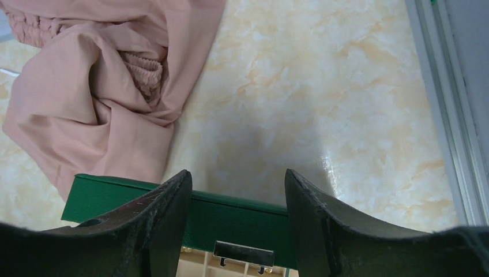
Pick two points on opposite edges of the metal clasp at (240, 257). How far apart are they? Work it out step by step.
True size ≈ 3.2 cm
Opposite edges: (213, 252), (273, 264)
Size in the image = √((273 - 213)² + (264 - 252)²) = 61 px
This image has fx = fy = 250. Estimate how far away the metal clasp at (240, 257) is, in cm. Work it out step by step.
Depth = focal length × true size / size in the image = 250 × 3.2 / 61 = 13.1 cm
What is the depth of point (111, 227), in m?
0.067
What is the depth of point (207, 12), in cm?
33.2
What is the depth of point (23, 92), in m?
0.283
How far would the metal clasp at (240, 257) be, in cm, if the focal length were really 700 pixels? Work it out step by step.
Depth = focal length × true size / size in the image = 700 × 3.2 / 61 = 36.7 cm
